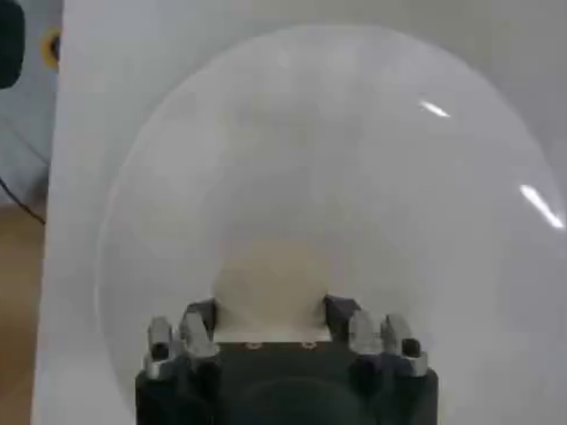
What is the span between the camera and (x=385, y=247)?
0.898 ft

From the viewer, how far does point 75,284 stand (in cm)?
23.6

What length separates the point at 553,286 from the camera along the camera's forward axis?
277 mm

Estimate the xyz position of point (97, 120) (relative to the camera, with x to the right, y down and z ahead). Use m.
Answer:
(-0.121, -0.060, 0.242)

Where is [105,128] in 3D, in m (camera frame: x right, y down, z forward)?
(-0.116, -0.055, 0.243)

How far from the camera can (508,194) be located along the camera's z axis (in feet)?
0.908

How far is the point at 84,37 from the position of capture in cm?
24.1

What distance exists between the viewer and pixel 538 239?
0.276m

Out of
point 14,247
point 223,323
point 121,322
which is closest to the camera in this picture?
point 223,323

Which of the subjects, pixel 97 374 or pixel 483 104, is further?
pixel 483 104

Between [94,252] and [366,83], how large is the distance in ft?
0.690

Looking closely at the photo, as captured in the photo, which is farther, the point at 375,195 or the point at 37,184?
the point at 37,184

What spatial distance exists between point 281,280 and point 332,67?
0.483ft

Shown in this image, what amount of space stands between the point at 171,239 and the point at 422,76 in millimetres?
197

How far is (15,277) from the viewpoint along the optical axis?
0.945 meters

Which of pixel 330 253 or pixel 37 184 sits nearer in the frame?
pixel 330 253

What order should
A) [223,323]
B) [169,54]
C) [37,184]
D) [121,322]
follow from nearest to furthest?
[223,323] → [121,322] → [169,54] → [37,184]

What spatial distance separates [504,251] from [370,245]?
9.6 cm

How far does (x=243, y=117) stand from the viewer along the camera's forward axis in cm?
24.7

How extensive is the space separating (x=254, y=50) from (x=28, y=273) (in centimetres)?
100.2

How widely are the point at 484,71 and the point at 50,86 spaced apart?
0.750 m

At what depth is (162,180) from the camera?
23.2 cm

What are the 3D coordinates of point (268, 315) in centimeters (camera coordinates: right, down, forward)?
(-0.7, 4.8, 17.9)
